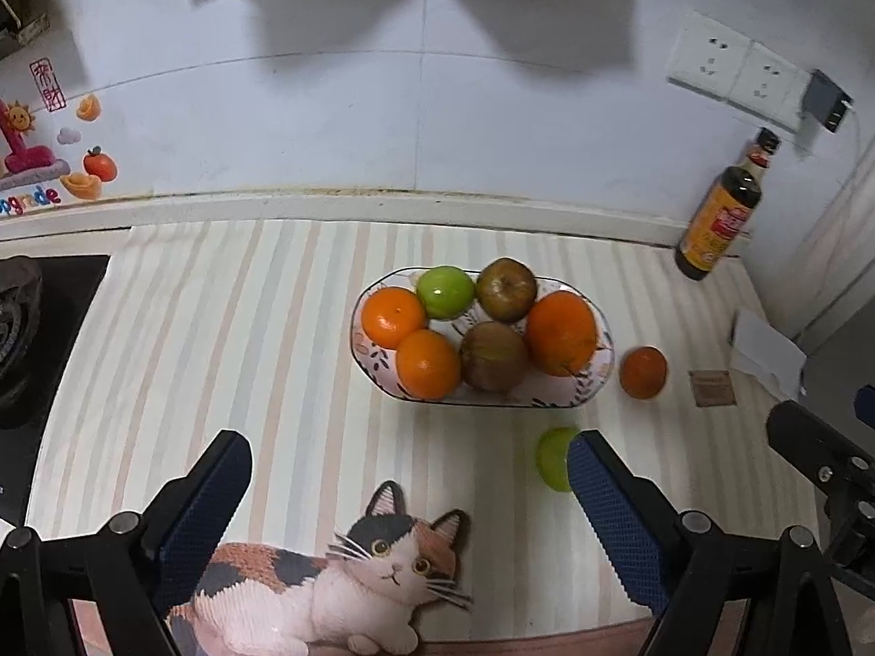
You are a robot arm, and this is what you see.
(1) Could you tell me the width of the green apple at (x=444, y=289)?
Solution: The green apple at (x=444, y=289): about 5.6 cm.
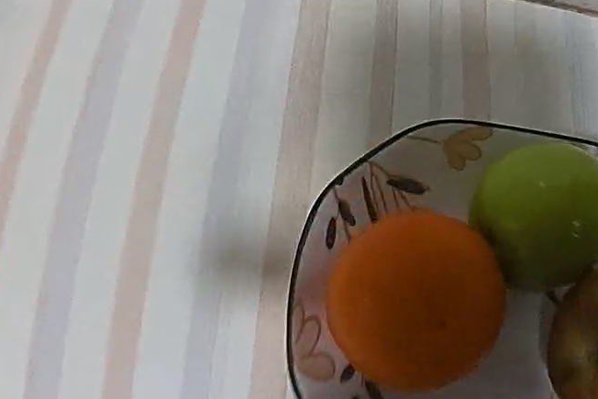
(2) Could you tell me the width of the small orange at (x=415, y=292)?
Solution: The small orange at (x=415, y=292): about 6.0 cm.
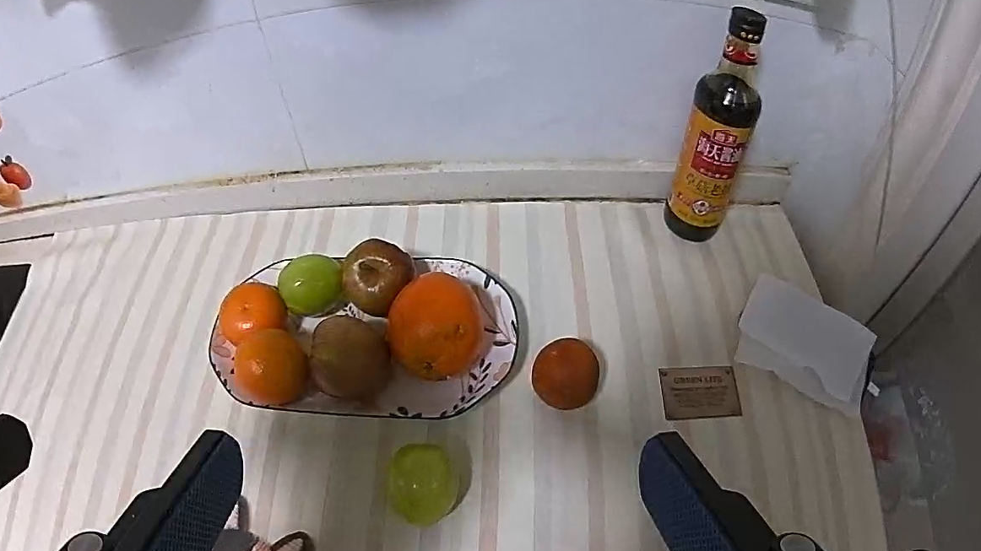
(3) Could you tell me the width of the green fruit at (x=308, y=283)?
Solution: The green fruit at (x=308, y=283): about 5.7 cm.
